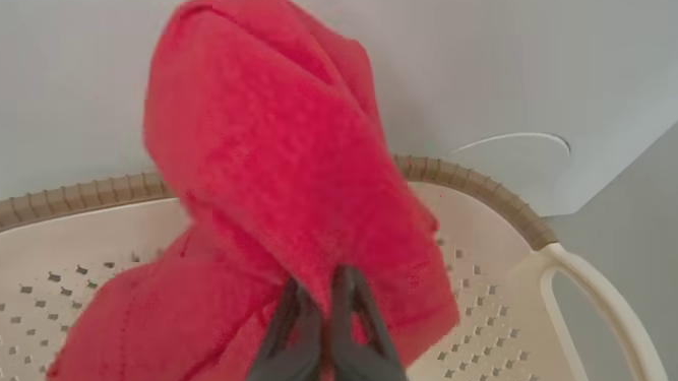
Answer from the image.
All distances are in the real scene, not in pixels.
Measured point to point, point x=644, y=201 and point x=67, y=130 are 0.467 meters apart.
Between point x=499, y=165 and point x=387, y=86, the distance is 0.135 meters.
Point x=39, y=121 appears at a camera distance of 0.223 meters.
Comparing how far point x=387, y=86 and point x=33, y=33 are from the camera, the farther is point x=387, y=86.
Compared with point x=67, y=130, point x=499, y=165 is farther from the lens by 0.116 meters.
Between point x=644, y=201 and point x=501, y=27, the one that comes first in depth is point x=501, y=27.
